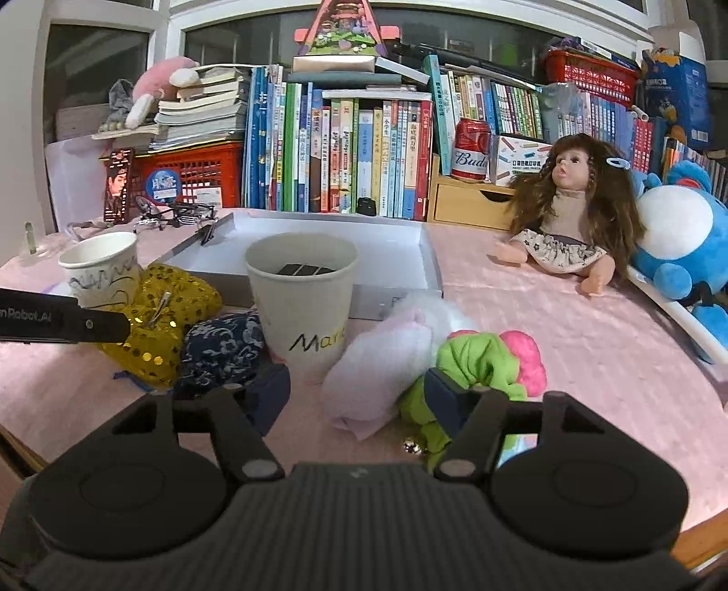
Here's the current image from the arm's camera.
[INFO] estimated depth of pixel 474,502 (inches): 1.8
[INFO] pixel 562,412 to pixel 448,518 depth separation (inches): 1.1
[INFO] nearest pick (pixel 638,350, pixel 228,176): pixel 638,350
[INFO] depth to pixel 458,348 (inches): 7.6
